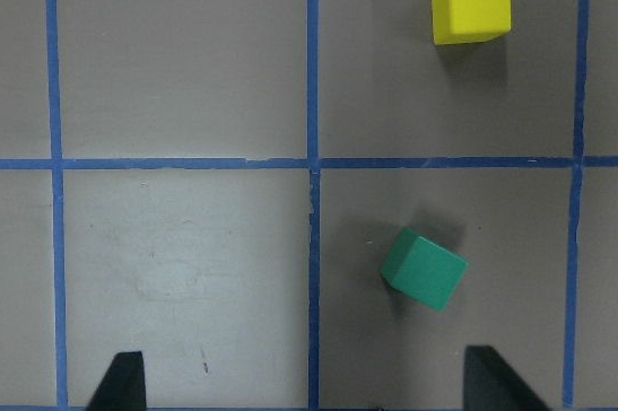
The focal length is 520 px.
The gripper's remaining advance to be level with the yellow cube at pixel 471,1 is 285 mm.
Horizontally, the yellow cube at pixel 471,1 is offset from the gripper to the right.
The horizontal offset in the image from the tool tip to the green cube at pixel 420,269 is 120 mm to the right.
Relative to where the jaws point in the wrist view, the yellow cube at pixel 471,1 is 165 mm up.
The approach-axis offset between the TCP and the green cube at pixel 420,269 is 272 mm.
